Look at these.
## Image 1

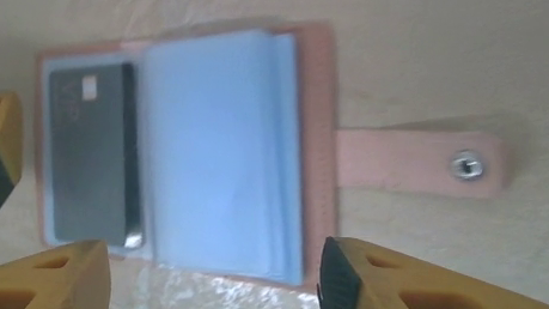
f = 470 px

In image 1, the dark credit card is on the left.
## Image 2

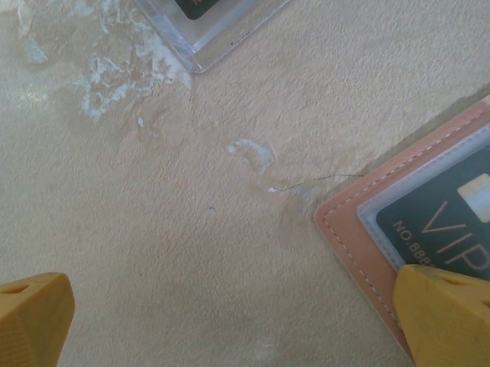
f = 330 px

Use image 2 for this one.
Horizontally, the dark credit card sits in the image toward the right.
